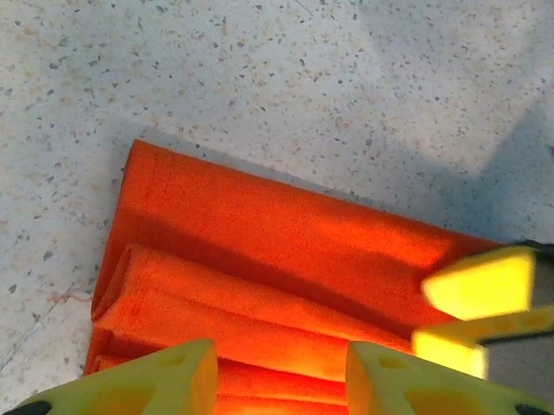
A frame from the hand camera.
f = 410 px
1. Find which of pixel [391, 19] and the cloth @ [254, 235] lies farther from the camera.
pixel [391, 19]
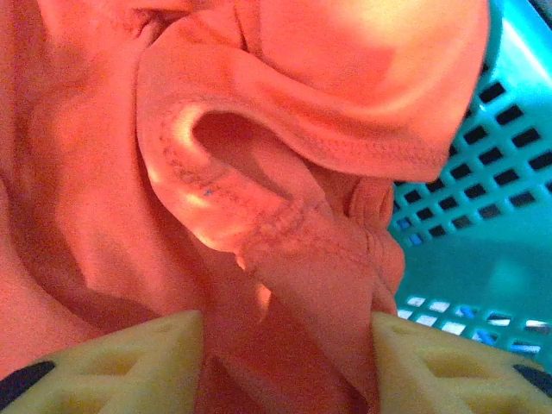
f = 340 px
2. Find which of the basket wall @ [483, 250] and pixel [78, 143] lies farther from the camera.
basket wall @ [483, 250]
